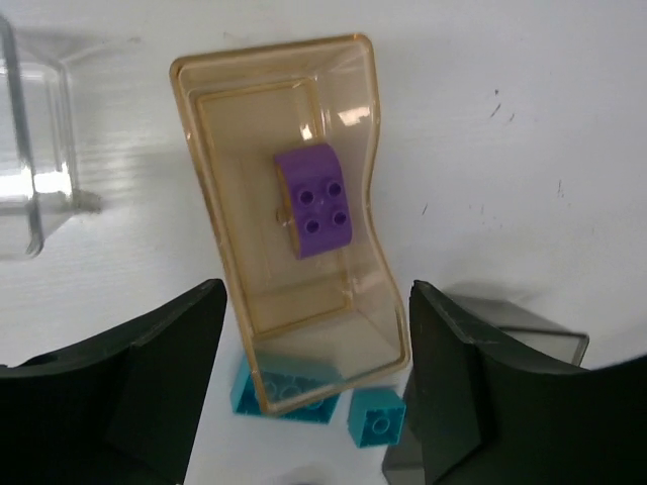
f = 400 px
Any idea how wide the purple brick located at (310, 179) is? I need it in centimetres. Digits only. 3.2
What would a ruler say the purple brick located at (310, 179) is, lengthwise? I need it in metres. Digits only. 0.057
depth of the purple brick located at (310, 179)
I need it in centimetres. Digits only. 20.6
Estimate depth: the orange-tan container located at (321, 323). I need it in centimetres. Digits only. 25.7
